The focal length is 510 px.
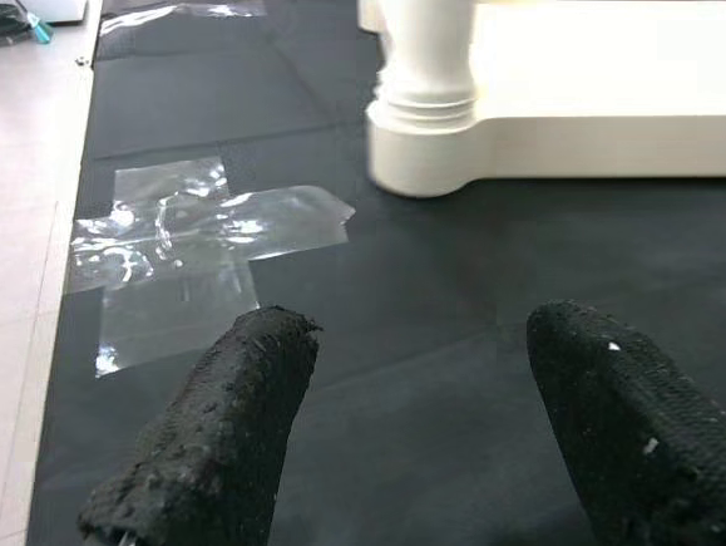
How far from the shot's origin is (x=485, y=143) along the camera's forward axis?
0.827 feet

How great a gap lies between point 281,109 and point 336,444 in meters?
0.259

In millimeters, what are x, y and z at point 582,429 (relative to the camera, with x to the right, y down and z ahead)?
(34, 25, 78)

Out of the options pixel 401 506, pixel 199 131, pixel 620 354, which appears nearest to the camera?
pixel 620 354

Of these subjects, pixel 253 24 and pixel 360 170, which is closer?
pixel 360 170

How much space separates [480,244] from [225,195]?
0.433 ft

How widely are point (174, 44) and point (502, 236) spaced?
375mm

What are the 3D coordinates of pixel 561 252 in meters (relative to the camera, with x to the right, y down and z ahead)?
(0.087, -0.009, 0.220)

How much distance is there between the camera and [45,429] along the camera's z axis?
15.8cm

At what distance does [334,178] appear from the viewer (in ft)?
0.898

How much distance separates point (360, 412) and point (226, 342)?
0.296 feet

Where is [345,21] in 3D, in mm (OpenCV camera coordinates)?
(-17, -246, 498)

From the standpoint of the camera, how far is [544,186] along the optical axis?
263mm

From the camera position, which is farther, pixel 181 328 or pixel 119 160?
pixel 119 160

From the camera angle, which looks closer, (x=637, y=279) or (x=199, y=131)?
(x=637, y=279)

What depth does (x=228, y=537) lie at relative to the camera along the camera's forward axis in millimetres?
62

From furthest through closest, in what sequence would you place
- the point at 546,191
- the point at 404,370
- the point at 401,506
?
1. the point at 546,191
2. the point at 404,370
3. the point at 401,506

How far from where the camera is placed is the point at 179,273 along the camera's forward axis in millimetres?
216

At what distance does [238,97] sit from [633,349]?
0.348 m

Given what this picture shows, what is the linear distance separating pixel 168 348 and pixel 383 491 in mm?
94

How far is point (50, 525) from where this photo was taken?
0.135 metres

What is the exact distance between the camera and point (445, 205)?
25.0 centimetres

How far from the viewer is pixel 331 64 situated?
0.410 metres
